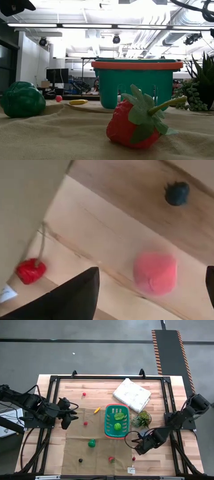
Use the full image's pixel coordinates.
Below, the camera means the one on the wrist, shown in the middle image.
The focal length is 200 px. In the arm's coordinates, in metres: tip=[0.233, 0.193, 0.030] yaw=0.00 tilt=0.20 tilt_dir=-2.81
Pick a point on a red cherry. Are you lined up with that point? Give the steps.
Red cherry: pixel (31, 270)
Going straight down, the gripper lands at: (161, 243)
Error right in the image ~ -0.096 m
Error up in the image ~ -0.022 m
Image right, in the arm's axes = (cos(yaw), sin(yaw)) = (cos(0.00), sin(0.00)) = (1.000, 0.000)
Image up, in the arm's axes = (-sin(yaw), cos(yaw)) = (0.000, 1.000)
Move = error right * image right + error up * image up = -0.096 * (1.000, 0.000) + (-0.022) * (0.000, 1.000) = (-0.096, -0.022) m
Target = tip + move = (0.233, 0.193) + (-0.096, -0.022) = (0.137, 0.171) m
Distance to move = sqrt((-0.096)**2 + (-0.022)**2) = 0.098 m
Lined up (within 0.02 m)? 0.098 >= 0.02, so no
